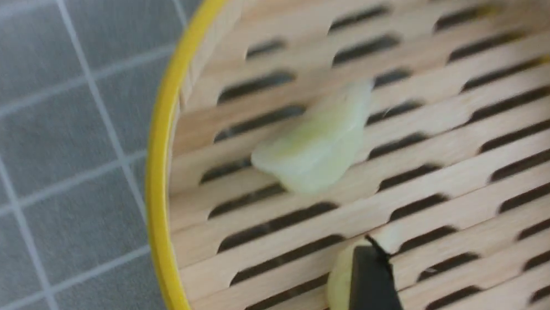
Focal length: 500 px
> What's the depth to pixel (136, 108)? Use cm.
22.8 centimeters
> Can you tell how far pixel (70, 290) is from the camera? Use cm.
21.6 centimeters
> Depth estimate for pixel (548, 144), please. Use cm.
22.7 centimeters
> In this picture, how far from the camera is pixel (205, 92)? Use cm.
20.3 centimeters
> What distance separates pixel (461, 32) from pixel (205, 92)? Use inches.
4.7 inches
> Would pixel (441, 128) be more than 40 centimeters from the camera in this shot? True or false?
false
